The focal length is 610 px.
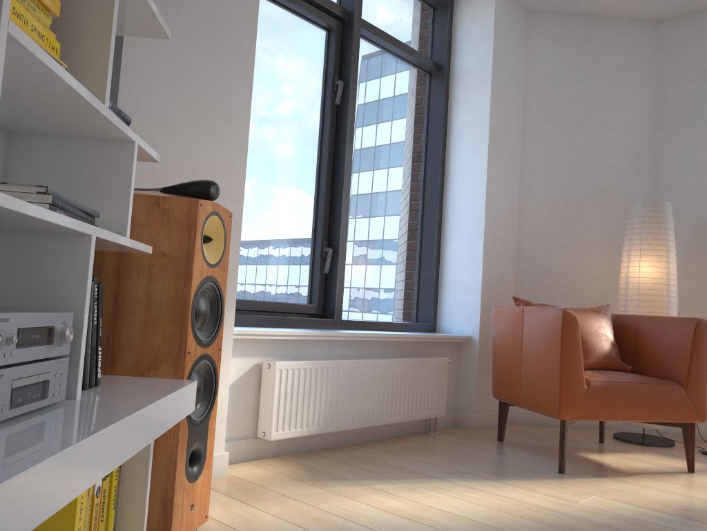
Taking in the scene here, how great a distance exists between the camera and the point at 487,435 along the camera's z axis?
3.80 metres

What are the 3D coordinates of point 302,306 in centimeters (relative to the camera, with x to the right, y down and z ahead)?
(-28, 23, 343)

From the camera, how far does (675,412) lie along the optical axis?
3083 mm

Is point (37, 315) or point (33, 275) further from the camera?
point (33, 275)

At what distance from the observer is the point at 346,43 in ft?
12.0

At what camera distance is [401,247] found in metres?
4.15

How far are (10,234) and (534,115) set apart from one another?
3917 mm

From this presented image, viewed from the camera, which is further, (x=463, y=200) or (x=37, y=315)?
(x=463, y=200)

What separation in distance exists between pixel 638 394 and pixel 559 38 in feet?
8.96

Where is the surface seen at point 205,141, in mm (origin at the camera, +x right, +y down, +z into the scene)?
(-600, -502, 2480)

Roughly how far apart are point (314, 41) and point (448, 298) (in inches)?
73.6

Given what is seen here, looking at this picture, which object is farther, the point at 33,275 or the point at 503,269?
the point at 503,269

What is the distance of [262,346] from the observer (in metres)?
2.88

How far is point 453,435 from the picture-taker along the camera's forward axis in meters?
3.73

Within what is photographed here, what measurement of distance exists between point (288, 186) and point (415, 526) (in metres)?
1.97

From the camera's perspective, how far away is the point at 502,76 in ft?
13.9

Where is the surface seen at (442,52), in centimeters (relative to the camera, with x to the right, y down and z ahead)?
(64, -152, 436)

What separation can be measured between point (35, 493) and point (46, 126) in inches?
36.5

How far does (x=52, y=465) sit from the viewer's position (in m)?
0.79

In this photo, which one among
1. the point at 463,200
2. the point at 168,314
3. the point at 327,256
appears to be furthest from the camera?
the point at 463,200

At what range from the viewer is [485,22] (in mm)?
4205

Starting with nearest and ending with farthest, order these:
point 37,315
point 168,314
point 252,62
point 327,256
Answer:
point 37,315
point 168,314
point 252,62
point 327,256

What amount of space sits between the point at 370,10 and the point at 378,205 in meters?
1.25
